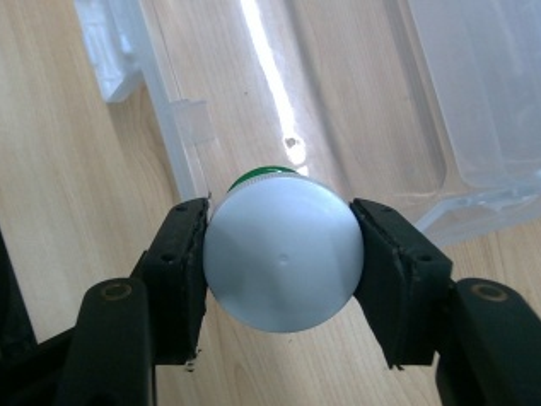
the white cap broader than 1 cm Yes
